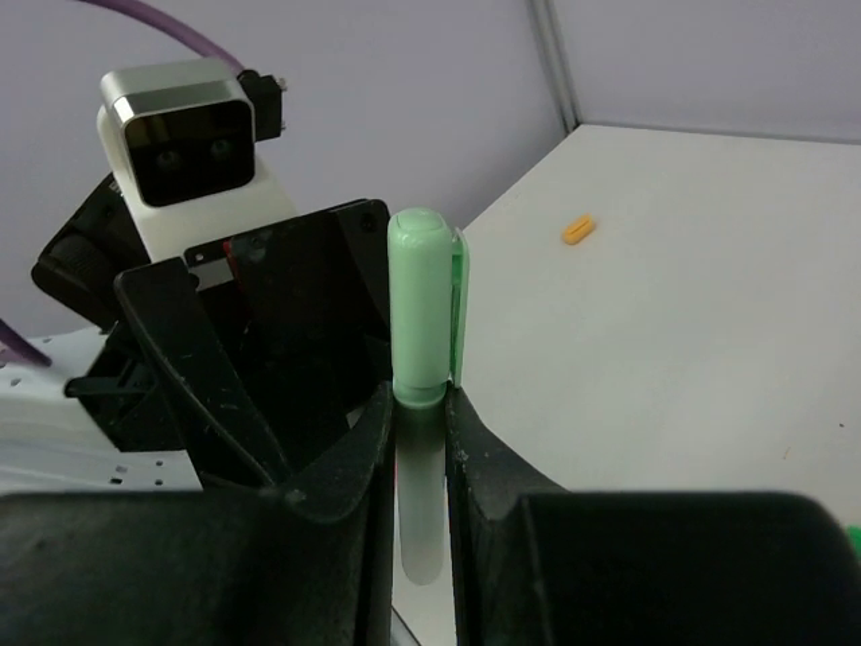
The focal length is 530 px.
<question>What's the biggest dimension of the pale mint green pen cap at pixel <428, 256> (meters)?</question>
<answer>0.049 m</answer>
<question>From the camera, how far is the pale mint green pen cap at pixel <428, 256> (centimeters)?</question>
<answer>11.4 cm</answer>
